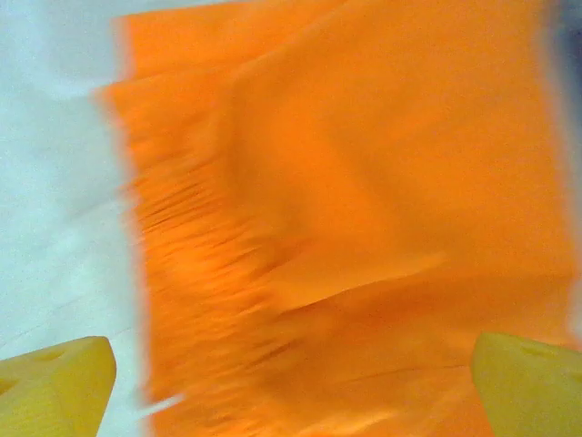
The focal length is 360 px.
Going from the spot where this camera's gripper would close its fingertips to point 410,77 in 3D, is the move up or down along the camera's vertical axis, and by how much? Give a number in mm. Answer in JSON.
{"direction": "up", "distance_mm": 145}

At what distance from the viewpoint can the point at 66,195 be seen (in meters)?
0.352

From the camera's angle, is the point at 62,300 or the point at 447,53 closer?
the point at 447,53

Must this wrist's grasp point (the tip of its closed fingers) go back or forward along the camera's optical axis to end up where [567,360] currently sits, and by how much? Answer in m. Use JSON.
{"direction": "back", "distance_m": 0.019}

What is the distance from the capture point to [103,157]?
0.345 m

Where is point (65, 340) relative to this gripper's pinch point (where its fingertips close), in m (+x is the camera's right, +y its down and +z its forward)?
(-0.222, 0.085, 0.260)

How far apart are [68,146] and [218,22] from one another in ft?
0.622

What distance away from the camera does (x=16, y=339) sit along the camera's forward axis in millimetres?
362

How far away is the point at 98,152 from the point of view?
0.346m

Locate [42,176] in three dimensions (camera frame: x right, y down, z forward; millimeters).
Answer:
(-246, -44, 356)

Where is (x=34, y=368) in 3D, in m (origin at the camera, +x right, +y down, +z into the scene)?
(-0.053, 0.031, 0.074)

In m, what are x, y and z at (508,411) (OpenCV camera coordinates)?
(0.050, 0.043, 0.080)

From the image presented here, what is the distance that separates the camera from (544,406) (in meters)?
0.069

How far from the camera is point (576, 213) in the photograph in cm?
26.7

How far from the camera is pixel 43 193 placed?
1.167 feet

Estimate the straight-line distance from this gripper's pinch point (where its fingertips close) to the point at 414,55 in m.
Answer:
0.263

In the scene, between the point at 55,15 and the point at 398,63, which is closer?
the point at 398,63

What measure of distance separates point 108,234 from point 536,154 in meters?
0.374

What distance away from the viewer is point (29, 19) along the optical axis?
35.6 cm

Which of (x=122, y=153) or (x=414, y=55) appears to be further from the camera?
(x=122, y=153)

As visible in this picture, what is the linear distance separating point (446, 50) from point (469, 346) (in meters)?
0.220

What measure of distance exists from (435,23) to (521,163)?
0.409 feet

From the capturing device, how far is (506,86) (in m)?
0.269

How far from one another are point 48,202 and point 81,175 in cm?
4.6

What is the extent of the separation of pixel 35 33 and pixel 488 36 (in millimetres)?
418
